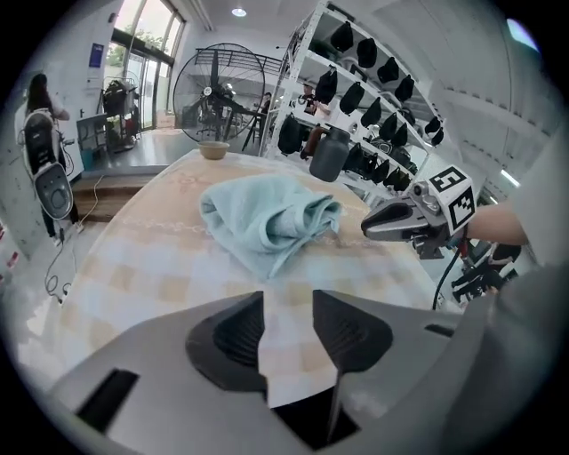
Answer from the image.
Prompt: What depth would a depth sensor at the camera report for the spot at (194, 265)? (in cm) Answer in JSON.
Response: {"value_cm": 14.1}

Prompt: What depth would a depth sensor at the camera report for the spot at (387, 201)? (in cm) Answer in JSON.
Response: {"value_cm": 22.7}

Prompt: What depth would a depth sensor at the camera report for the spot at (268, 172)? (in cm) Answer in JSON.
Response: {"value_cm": 44.2}

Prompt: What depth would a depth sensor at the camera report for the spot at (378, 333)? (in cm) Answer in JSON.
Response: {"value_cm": 4.0}

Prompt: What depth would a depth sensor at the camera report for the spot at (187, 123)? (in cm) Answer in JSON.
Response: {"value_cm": 279.1}

